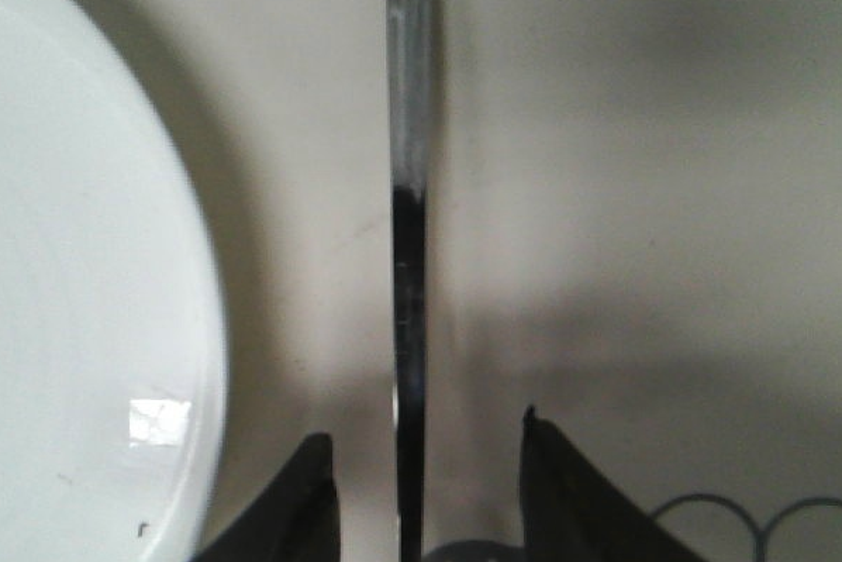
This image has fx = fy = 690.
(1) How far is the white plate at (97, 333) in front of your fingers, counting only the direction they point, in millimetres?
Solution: About 39 millimetres.
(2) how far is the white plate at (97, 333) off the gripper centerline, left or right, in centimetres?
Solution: 7.2 centimetres left.
